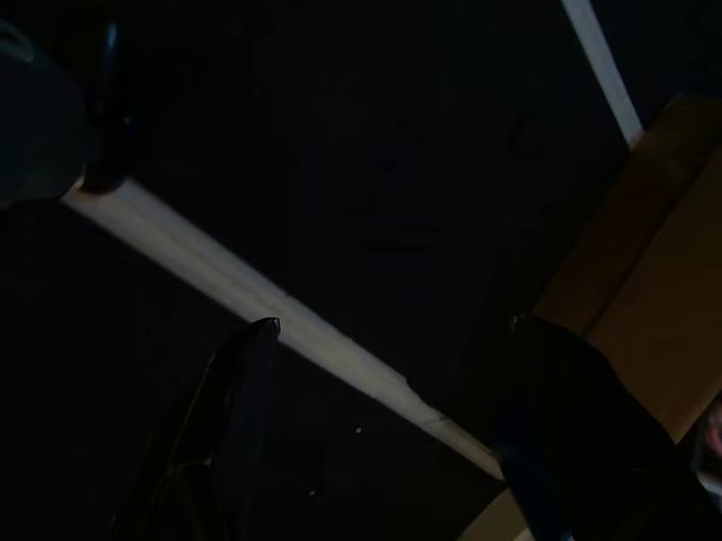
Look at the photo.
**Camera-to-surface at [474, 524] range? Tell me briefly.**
Approximately 35.5 inches.

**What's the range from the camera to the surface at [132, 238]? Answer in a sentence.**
It's 20.8 inches away.

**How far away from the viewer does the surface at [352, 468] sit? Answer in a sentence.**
The surface at [352, 468] sits about 30.3 inches away.

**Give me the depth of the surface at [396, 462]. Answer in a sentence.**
That's 31.2 inches.

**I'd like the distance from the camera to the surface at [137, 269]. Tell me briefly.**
Approximately 21.3 inches.

